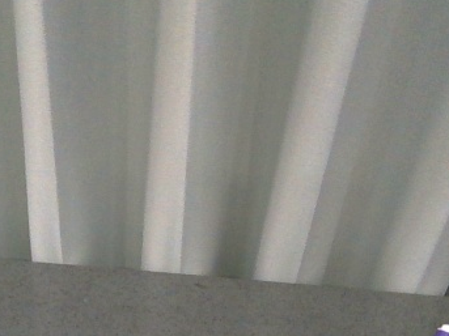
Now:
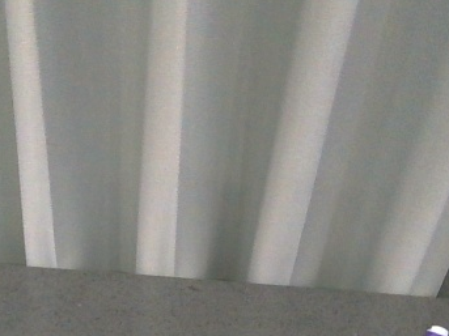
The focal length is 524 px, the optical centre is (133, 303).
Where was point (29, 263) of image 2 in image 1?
[35, 258]
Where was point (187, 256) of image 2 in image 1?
[194, 253]
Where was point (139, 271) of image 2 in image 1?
[145, 267]
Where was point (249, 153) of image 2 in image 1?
[257, 150]
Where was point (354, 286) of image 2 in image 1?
[360, 285]
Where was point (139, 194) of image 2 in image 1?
[146, 190]
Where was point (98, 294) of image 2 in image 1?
[104, 291]
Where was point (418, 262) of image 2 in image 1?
[426, 260]
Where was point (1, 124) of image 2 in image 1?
[8, 119]
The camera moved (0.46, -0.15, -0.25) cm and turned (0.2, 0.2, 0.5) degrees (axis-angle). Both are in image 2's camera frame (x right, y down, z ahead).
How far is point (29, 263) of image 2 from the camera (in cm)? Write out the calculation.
Same point in image 1: (35, 258)
Lens distortion: small
With the camera's turn undone = (35, 258) rotated by (-0.2, -0.2, -0.5) degrees = (33, 261)
Parallax in x = 33 - 29 = 4 px, too small to triangulate
Estimated depth ≈ 69.0 cm
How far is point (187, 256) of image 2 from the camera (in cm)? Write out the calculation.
Same point in image 1: (194, 253)
Lens distortion: small
With the camera's turn undone = (194, 253) rotated by (-0.2, -0.2, -0.5) degrees = (192, 254)
Parallax in x = 192 - 187 = 5 px, too small to triangulate
Estimated depth ≈ 66.1 cm
